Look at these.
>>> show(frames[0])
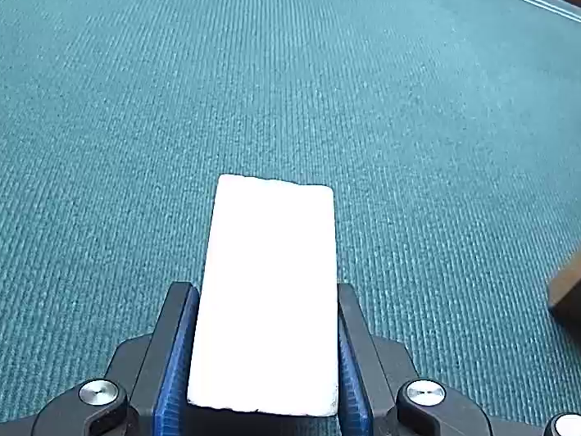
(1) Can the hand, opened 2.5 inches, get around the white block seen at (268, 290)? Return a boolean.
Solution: true
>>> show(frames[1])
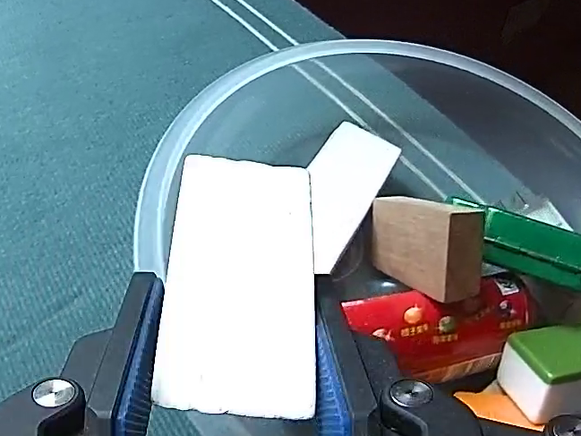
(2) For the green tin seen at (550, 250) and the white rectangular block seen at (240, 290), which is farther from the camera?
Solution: the green tin
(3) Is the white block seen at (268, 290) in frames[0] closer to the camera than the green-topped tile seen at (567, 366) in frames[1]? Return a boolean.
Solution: true
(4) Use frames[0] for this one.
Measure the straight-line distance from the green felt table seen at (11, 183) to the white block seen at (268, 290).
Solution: 3.9 inches
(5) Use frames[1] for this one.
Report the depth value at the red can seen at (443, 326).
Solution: 6.2 inches
